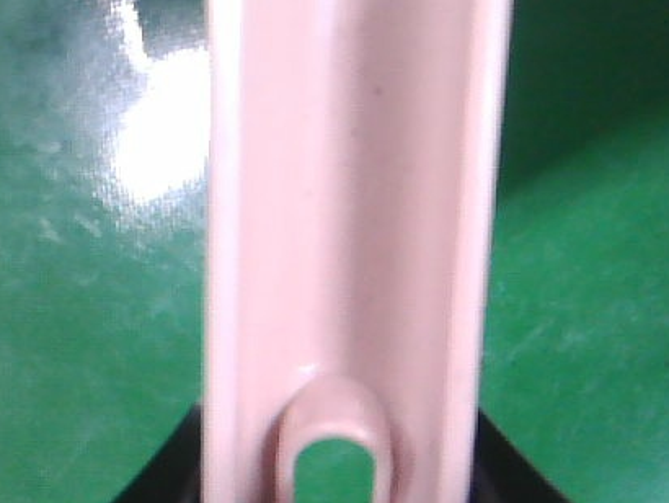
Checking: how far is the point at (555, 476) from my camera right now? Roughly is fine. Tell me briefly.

About 0.21 m from the camera.

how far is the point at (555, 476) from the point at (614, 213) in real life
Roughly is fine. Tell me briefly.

Just about 0.08 m.

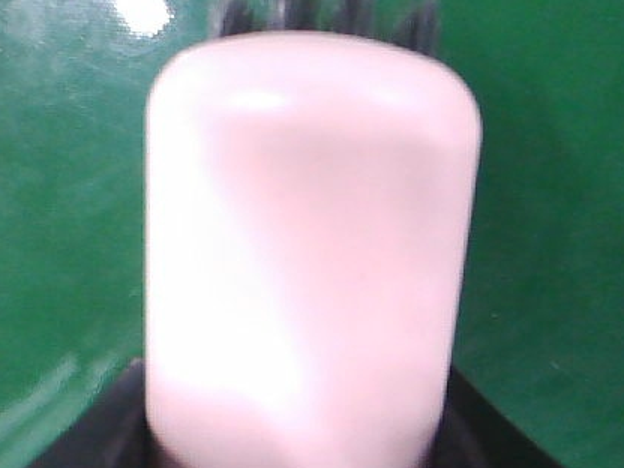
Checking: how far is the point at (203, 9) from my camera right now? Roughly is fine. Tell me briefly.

About 0.20 m from the camera.

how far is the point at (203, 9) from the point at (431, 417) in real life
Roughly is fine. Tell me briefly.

Just about 0.14 m.

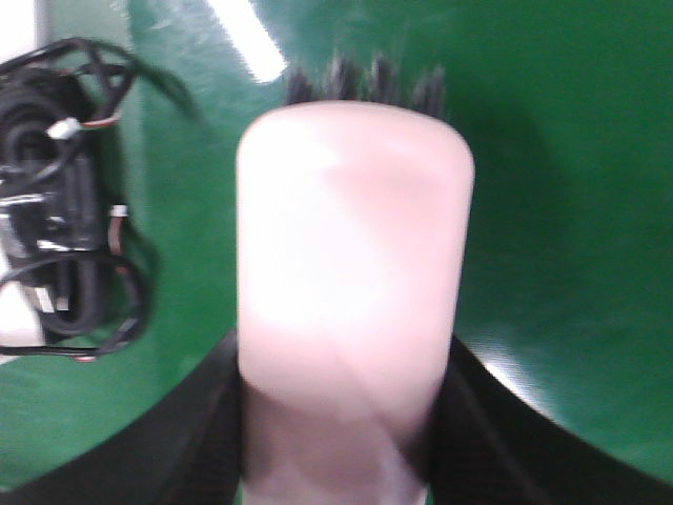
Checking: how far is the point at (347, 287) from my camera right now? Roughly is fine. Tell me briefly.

About 0.09 m from the camera.

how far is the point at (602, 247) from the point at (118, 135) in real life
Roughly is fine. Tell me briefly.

Just about 0.19 m.

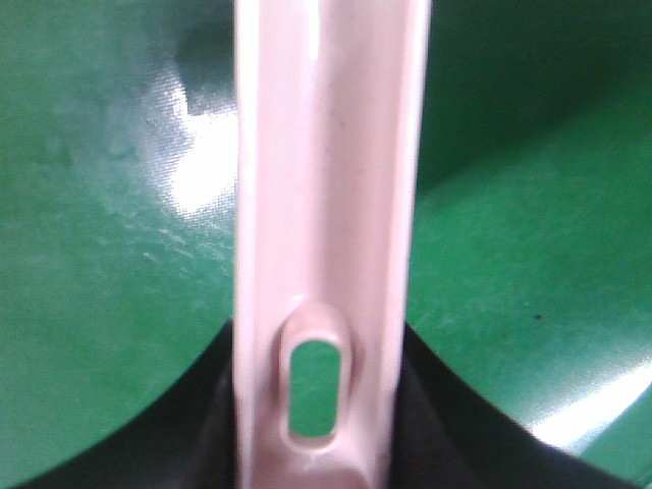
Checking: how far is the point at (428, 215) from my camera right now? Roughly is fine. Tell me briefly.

About 0.18 m from the camera.

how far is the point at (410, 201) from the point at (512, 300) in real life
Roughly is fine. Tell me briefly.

Just about 0.12 m.

